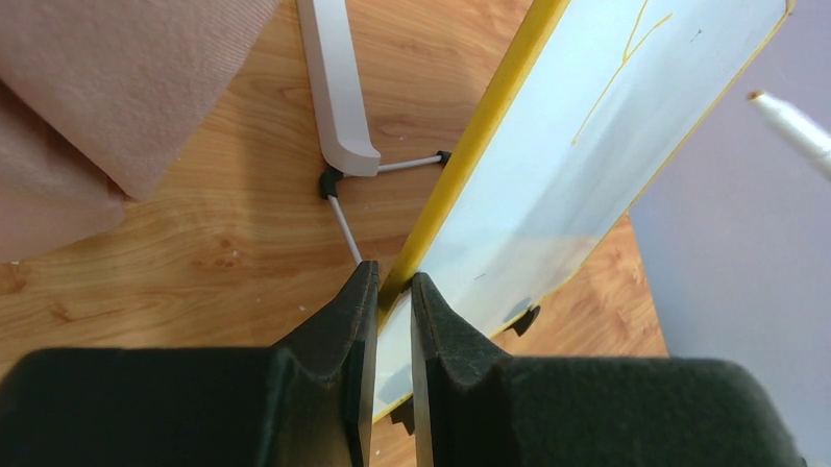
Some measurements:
What is the Euclidean distance from the gripper fingertips to the white marker? Use mm. Number only.
140
The whiteboard at <663, 28> sits on which side of the fingers, left or right?
right
